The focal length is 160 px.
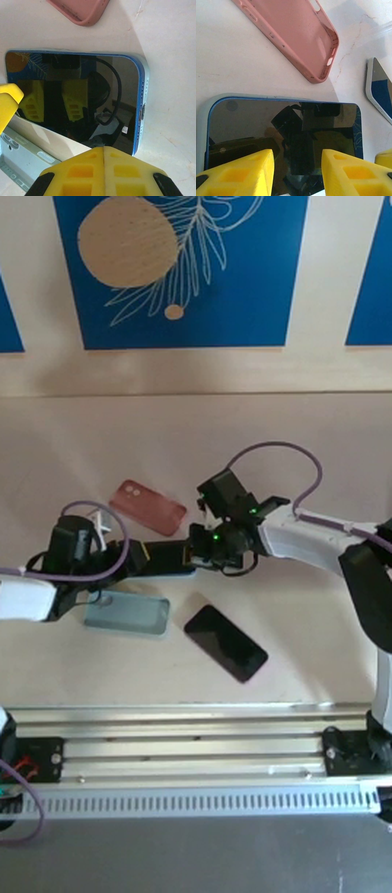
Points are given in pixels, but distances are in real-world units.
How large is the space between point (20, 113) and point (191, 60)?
167 millimetres

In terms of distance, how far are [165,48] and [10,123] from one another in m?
0.203

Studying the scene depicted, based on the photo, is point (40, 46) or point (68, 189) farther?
point (40, 46)

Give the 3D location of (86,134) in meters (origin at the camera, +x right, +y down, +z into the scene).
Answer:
(-0.009, 0.031, 0.133)

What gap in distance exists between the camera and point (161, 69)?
10.0cm

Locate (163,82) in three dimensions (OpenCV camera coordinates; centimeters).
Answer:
(4.2, -1.0, 10.1)

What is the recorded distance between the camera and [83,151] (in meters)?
0.151

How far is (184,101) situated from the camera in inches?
3.80

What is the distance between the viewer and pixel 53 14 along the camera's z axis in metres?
0.137

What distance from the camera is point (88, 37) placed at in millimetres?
123

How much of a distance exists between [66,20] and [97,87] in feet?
0.206

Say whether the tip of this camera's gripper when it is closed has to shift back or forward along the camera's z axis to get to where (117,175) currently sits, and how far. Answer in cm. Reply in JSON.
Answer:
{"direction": "back", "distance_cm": 1.9}

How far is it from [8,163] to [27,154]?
0.195 feet

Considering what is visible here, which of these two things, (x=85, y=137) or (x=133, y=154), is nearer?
(x=133, y=154)

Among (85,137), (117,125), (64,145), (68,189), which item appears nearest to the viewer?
(68,189)

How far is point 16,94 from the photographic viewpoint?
15.5cm

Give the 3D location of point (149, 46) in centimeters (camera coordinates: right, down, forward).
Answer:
(3.3, -3.3, 10.1)

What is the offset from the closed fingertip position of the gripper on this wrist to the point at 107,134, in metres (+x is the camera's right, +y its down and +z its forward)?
(0.004, -0.006, 0.027)

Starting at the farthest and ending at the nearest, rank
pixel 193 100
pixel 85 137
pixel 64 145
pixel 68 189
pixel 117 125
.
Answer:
pixel 64 145, pixel 85 137, pixel 117 125, pixel 193 100, pixel 68 189

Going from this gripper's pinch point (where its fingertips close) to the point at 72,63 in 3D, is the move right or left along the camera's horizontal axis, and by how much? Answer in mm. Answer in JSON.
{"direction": "left", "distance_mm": 23}

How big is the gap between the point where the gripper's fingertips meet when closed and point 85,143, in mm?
45

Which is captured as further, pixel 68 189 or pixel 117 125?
pixel 117 125

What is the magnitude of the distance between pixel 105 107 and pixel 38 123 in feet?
0.265

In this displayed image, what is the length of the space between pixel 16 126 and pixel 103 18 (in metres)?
0.169

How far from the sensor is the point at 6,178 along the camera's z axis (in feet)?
0.830

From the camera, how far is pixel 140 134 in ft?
0.365

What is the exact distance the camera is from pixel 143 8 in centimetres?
9.8
